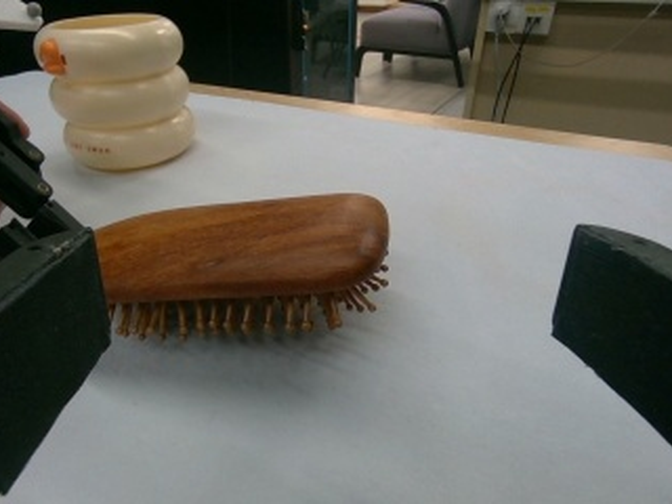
1. which is deeper pixel (271, 32) or the brush seen at (242, 246)
pixel (271, 32)
2. Which is closer: pixel (278, 227), pixel (467, 322)?
pixel (278, 227)
3. In this picture, how far from the camera is pixel (139, 97)? Use cm.
around 31.2 cm
4. How far would I have to move to get from pixel (425, 347) to the brush seen at (242, 246) in a straight line? Use cm.
around 8.5 cm
5. Quick one: pixel (425, 347) or pixel (444, 269), which is farther out from the camera?
pixel (444, 269)
6. In the actual world, pixel (467, 322) is how far from pixel (471, 271)? Use cm.
around 3.9 cm
